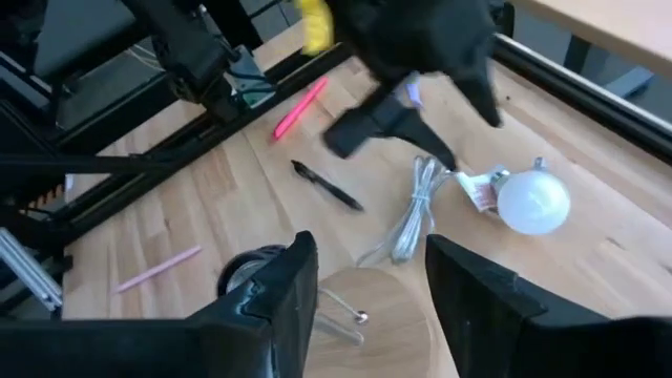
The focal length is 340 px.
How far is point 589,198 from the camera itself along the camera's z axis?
32.1 cm

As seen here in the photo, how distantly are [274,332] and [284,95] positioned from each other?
1.600ft

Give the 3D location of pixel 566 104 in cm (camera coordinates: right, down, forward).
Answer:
(24.9, -9.5, 37.4)

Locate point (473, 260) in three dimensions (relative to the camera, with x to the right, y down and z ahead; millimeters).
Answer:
(33, 17, 84)

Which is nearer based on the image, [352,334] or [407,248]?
[352,334]

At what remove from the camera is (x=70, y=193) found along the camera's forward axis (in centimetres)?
55.1

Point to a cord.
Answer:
(412, 214)

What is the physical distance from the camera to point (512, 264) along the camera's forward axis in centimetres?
31.5

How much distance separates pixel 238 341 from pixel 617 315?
337mm

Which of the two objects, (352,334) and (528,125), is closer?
(352,334)

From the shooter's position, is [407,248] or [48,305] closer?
[407,248]

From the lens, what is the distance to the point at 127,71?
178.3 centimetres

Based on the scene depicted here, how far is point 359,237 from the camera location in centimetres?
37.6

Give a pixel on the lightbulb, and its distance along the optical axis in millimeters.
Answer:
(534, 203), 307 millimeters

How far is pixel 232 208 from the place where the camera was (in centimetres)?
45.1

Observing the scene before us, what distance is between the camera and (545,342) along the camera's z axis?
0.05m

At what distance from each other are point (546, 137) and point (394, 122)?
0.734 ft

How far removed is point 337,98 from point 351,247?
0.23m

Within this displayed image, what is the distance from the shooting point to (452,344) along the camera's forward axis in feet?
0.29
